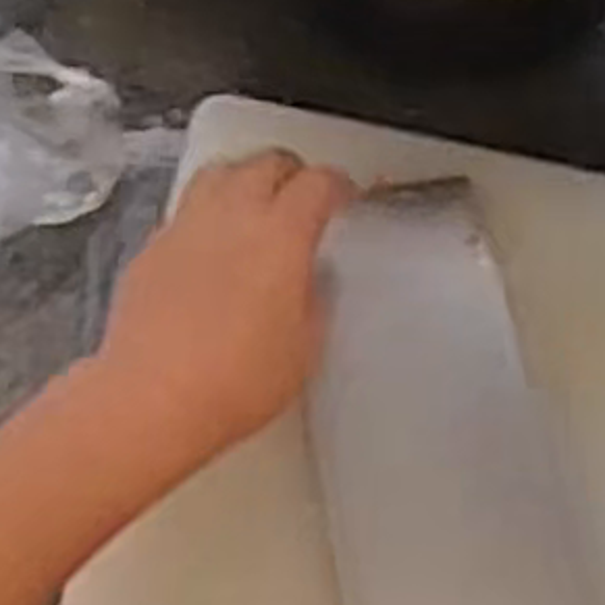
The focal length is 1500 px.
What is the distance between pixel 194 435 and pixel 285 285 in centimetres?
7.0

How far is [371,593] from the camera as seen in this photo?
63.3cm

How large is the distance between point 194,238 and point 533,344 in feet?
0.596

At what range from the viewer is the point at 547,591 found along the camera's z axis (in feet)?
2.095

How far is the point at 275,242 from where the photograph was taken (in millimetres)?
557

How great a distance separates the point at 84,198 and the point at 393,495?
19.5 cm

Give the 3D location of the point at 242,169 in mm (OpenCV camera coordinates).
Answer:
(-24, -53, 596)

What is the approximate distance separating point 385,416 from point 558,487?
76 mm

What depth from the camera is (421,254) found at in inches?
25.92

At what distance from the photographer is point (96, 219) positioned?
2.275 ft

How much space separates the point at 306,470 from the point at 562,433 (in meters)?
0.108

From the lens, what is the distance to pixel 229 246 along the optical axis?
0.543 metres

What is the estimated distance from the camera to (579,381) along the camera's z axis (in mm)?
652

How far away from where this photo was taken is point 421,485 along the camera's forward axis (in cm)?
64.5

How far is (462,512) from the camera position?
2.114ft

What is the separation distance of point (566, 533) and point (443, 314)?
0.101 m

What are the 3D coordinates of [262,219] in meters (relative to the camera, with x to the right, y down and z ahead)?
(-0.015, -0.031, 0.562)

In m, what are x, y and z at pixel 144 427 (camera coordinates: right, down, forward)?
(-0.051, 0.040, 0.487)
